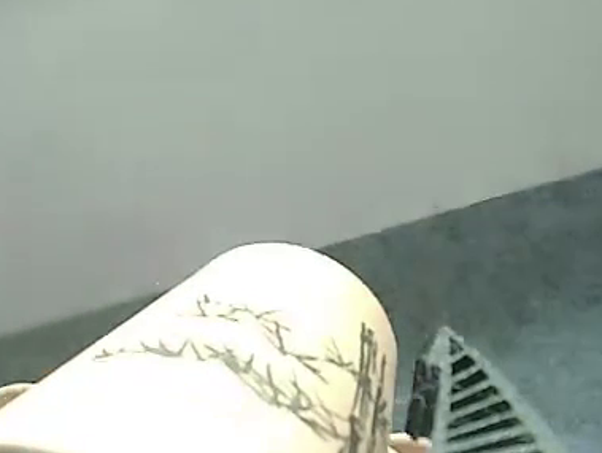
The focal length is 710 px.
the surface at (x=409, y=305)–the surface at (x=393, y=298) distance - 0.011 m.
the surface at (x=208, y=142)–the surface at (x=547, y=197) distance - 0.220 m.
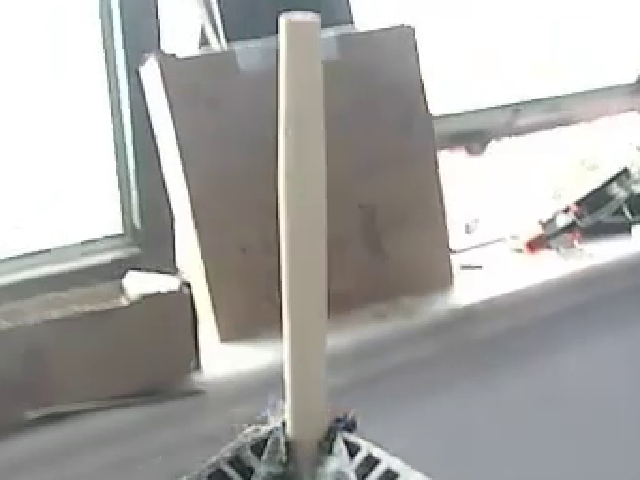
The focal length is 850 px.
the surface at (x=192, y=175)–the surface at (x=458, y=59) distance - 0.683 m.
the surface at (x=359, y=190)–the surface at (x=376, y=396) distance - 0.141 m.
